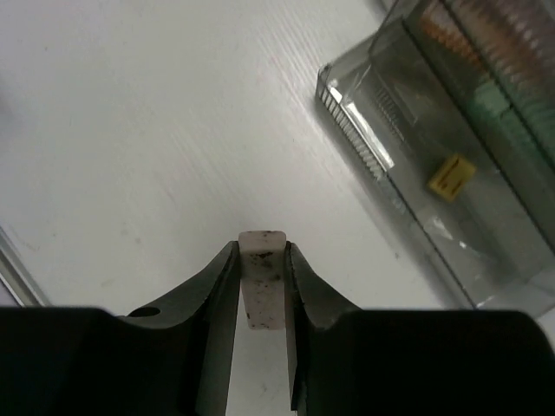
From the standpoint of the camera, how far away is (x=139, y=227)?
313 mm

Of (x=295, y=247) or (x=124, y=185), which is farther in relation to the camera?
(x=124, y=185)

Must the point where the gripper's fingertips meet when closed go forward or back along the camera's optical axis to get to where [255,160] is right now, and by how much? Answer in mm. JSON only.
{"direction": "forward", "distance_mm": 152}

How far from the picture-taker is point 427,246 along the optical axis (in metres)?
0.300

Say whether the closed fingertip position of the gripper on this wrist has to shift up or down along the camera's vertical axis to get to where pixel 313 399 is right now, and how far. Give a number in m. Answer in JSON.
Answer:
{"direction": "down", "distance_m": 0.021}

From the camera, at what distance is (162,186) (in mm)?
308

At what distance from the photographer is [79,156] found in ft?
1.014

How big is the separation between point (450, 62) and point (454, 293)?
0.197 metres

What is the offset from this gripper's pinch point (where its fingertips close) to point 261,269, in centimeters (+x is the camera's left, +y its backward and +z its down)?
(0.1, 0.1, 0.8)

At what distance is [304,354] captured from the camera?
0.200ft

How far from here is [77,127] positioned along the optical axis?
307mm

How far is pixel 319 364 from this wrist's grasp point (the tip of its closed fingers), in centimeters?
9.7

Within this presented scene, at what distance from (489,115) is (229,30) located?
215 millimetres

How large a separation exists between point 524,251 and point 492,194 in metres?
0.058

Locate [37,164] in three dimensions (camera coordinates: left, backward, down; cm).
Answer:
(22.3, -31.2, -4.5)

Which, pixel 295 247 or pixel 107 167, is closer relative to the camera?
pixel 295 247

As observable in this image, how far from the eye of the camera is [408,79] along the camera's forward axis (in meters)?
0.278

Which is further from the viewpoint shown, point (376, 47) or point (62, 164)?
point (62, 164)

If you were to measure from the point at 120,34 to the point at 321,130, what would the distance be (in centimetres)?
19.6

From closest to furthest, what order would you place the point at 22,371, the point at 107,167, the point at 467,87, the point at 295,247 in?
the point at 22,371
the point at 295,247
the point at 467,87
the point at 107,167

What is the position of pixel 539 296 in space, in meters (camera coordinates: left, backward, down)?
(-0.233, -0.299, 0.075)

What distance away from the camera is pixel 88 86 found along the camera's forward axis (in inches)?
11.91

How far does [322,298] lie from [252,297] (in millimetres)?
81

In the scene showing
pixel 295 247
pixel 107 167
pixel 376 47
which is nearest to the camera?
pixel 295 247

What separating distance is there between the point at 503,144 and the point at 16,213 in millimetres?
408

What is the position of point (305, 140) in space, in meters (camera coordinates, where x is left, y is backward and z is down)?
(-0.024, -0.297, -0.063)

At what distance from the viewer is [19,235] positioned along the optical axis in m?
0.320
